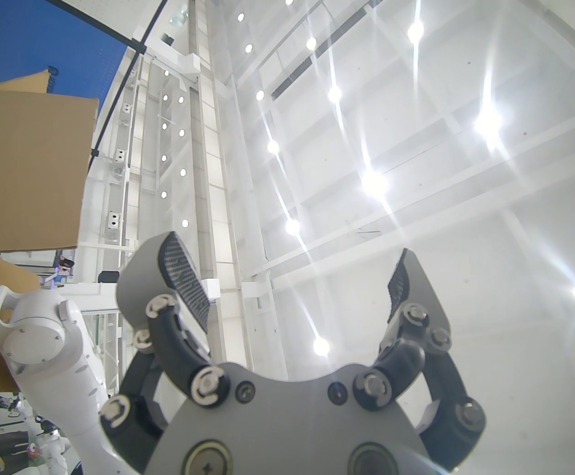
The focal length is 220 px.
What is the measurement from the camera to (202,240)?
8584mm

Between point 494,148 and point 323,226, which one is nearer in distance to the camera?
point 494,148

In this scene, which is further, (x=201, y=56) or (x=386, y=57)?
(x=201, y=56)

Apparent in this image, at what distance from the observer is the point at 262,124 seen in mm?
8473

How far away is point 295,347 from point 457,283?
505.7 cm

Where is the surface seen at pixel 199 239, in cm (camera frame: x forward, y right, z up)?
(856.8, -344.8, -7.0)

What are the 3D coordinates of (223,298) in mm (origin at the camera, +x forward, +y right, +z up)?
(7744, -2275, -2150)

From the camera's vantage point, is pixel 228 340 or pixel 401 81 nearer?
pixel 401 81

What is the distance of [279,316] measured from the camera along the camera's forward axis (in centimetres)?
762.4

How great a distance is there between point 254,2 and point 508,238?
40.533 ft

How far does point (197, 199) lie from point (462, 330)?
30.862ft

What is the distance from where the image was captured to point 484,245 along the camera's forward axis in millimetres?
4666

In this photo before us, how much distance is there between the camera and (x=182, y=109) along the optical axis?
974.1cm

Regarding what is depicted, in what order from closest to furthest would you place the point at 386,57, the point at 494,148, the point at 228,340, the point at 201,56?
the point at 494,148, the point at 386,57, the point at 228,340, the point at 201,56

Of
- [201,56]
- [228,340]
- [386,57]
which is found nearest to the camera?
[386,57]

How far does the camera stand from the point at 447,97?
5.051 m

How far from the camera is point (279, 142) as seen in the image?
7.972m

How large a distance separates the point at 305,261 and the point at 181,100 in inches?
367.33

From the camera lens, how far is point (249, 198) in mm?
8466

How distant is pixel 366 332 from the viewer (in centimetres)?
595.4

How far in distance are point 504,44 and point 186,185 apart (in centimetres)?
1069.9

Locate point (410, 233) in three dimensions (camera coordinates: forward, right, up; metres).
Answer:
(5.546, 3.164, 0.093)

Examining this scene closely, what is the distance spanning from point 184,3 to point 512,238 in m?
14.903
